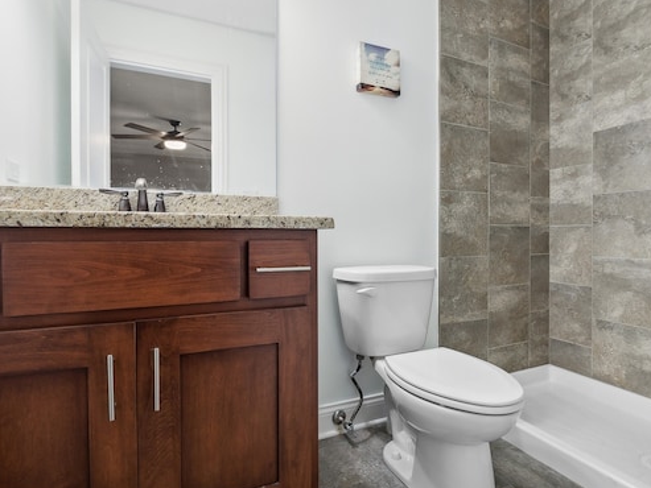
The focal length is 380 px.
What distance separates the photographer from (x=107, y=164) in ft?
4.63

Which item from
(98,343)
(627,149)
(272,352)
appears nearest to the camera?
(98,343)

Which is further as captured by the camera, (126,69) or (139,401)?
(126,69)

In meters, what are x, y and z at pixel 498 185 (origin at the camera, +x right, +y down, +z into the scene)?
(0.96, -0.33, 2.03)

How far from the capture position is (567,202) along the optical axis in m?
2.11

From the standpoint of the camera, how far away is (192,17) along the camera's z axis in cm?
149

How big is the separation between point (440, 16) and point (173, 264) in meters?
1.80

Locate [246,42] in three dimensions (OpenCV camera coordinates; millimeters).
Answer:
(-320, -826, 1552)

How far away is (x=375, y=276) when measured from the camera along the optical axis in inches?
58.4

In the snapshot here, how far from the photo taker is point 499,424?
3.46 feet

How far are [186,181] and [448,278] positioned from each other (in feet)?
4.31

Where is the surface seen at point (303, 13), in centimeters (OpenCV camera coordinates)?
(-9, -100, 163)

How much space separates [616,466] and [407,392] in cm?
92

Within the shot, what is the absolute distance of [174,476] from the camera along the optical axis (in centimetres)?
92

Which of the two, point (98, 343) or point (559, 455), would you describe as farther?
point (559, 455)

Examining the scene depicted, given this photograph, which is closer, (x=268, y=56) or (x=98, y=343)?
(x=98, y=343)

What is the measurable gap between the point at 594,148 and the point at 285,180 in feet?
5.56

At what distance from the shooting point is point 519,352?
84.5 inches

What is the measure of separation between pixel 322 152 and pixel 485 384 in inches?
44.1

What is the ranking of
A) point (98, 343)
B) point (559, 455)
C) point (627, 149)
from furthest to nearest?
point (627, 149) > point (559, 455) > point (98, 343)

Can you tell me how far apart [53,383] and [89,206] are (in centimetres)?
72

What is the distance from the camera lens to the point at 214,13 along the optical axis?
152cm

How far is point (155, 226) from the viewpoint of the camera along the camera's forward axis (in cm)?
88
